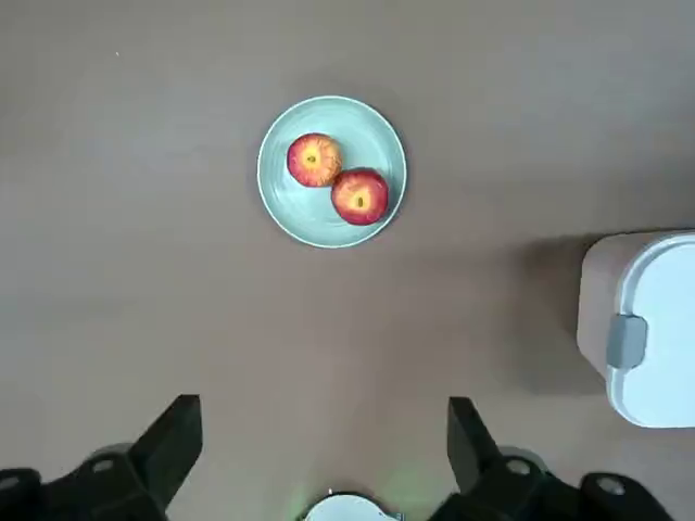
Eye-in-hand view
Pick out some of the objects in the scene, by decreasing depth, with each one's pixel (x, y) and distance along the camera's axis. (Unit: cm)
1. light blue plate: [365, 137], 56.4 cm
2. red apple: [358, 194], 52.5 cm
3. red apple: [314, 160], 51.7 cm
4. white plastic container: [636, 319], 46.6 cm

